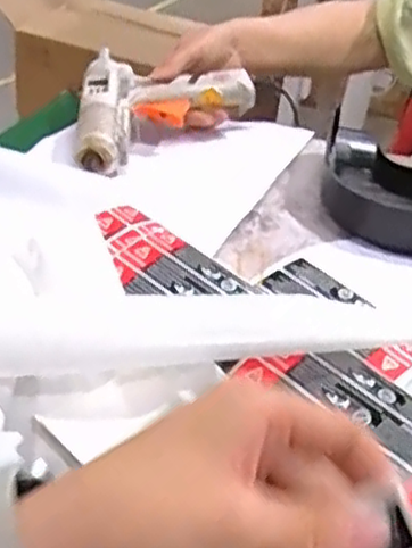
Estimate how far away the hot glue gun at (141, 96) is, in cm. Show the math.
Opposite edges: (78, 106), (253, 106)
Physical size ≈ 16.0 cm
Size in pixels = 253 − 78 = 175 px
Focal length ≈ 790 px
Distance = focal length × physical size / size in pixels = 790 × 16.0 / 175 = 72.2 cm
